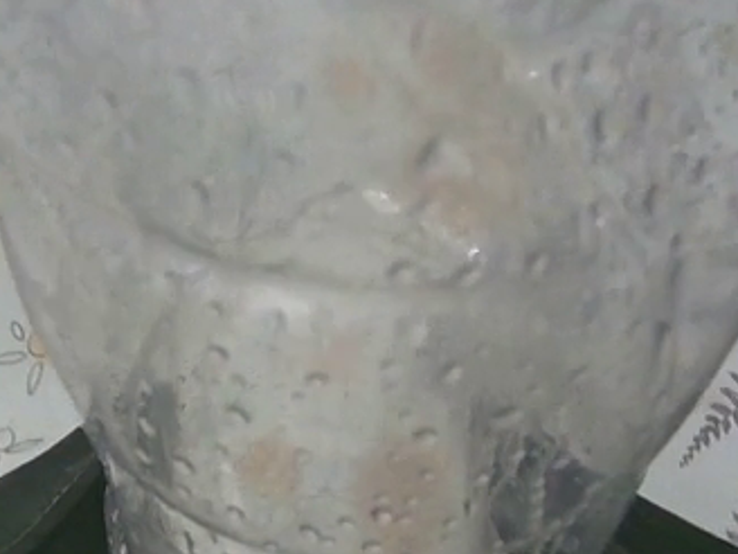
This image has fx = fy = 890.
Query: What's the depth to the spot at column 345, row 410? Report lengths in cm.
Result: 6.4
Query: is the spot at column 356, row 503 further away than 2.8 centimeters from cam
Answer yes or no.
Result: yes
Query: What's the range from the camera to the spot at column 300, row 359? Report lengths in cm.
Result: 6.2
Query: what is distance between the spot at column 115, row 257 and the spot at column 259, row 390
Report lengths in cm.
Result: 1.4
Query: In this picture, how far from the camera is the spot at column 115, row 257? Report lengths in cm.
Result: 6.4
Query: Please determine how far apart the spot at column 264, row 260 and the spot at column 356, row 503 are. Report lengths in cm.
Result: 2.1
Query: Let me know the depth of the spot at column 264, row 302. Report lengths in cm.
Result: 6.0
